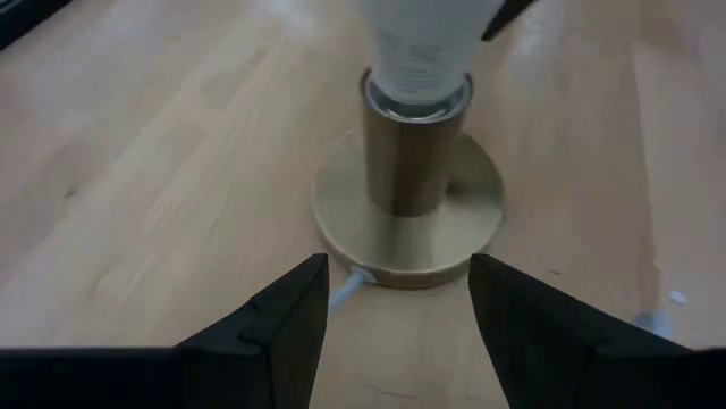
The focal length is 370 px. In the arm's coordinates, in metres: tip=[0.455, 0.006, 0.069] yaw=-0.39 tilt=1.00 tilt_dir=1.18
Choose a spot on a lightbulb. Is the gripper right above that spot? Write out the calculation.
Lightbulb: at (416, 68)
Spot straight below the gripper: (388, 349)
Gap right in the picture ≈ 0.007 m
Gap up in the picture ≈ 0.058 m
Picture right, in the arm's axes = (cos(yaw), sin(yaw)) = (cos(-0.39), sin(-0.39)) = (0.925, -0.380)
Picture up, in the arm's axes = (-sin(yaw), cos(yaw)) = (0.380, 0.925)
Move = gap right × picture right + gap up × picture up = 0.007 × (0.925, -0.380) + 0.058 × (0.380, 0.925) = (0.029, 0.051) m
New position = tip + move = (0.455, 0.006) + (0.029, 0.051) = (0.484, 0.057) m
Length of the move = √(0.029² + 0.051²) = 0.059 m
Lined up (within 0.02 m)? 0.059 ≥ 0.02, so no
